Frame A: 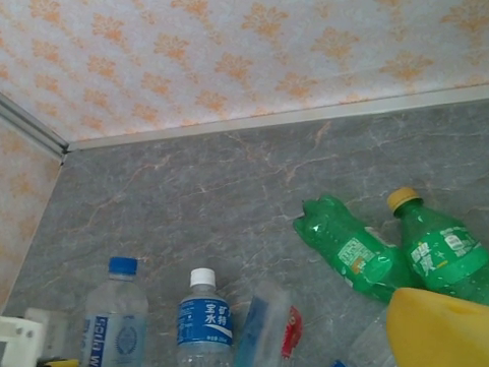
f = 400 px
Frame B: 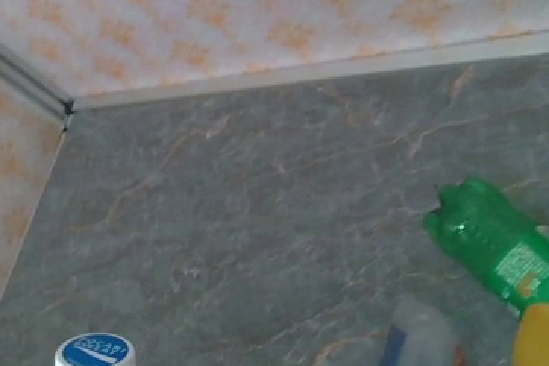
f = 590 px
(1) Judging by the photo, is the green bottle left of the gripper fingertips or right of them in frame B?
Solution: Right.
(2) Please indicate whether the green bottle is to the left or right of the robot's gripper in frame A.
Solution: Right.
